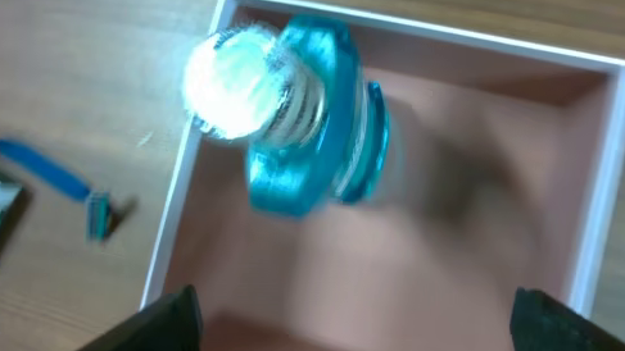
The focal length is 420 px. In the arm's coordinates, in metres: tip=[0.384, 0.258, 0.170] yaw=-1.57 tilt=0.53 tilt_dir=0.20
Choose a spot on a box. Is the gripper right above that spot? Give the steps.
Box: pixel (358, 296)
Going straight down, the gripper lands at: (400, 232)
Gap right in the picture ≈ -0.027 m
Gap up in the picture ≈ -0.042 m
Picture right, in the arm's axes = (cos(yaw), sin(yaw)) = (cos(-1.57), sin(-1.57)) = (0.001, -1.000)
Picture up, in the arm's axes = (-sin(yaw), cos(yaw)) = (1.000, 0.001)
Move = gap right × picture right + gap up × picture up = -0.027 × (0.001, -1.000) + (-0.042) × (1.000, 0.001) = (-0.042, 0.027) m
New position = tip + move = (0.384, 0.258) + (-0.042, 0.027) = (0.342, 0.285) m
Distance to move = √((-0.042)² + 0.027²) = 0.050 m
Lined up (within 0.02 m)? 0.050 ≥ 0.02, so no
